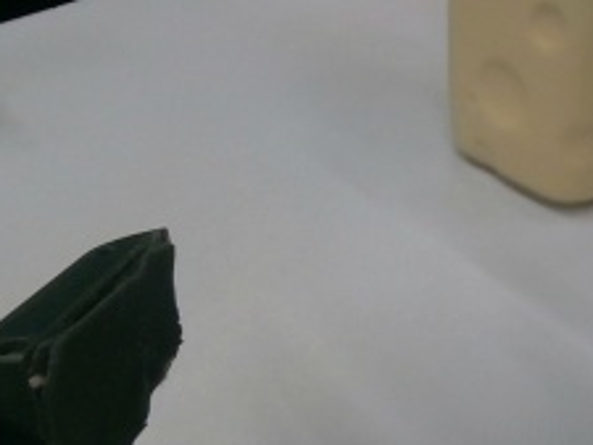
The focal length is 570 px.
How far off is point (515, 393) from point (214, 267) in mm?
128

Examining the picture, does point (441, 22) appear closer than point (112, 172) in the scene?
No

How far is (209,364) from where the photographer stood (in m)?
0.203

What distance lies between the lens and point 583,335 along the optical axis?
18.2 cm

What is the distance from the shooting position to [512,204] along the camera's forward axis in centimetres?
23.8

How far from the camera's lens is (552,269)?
0.676 feet

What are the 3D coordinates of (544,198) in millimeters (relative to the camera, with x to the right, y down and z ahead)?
(107, -10, 236)

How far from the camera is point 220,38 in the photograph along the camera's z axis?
0.425 metres

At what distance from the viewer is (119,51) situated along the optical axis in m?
0.434

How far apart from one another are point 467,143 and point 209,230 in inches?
4.83

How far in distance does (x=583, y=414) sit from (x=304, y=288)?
0.108 m

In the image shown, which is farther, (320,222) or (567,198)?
(320,222)

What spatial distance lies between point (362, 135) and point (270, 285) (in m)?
0.109

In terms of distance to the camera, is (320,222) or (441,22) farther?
(441,22)

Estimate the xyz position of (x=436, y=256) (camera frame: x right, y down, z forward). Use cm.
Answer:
(5.6, 1.4, 22.2)

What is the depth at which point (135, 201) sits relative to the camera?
28.7cm

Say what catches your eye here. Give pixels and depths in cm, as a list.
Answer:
- cup [583,43]: 17.9 cm

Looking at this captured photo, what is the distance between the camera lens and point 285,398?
187mm
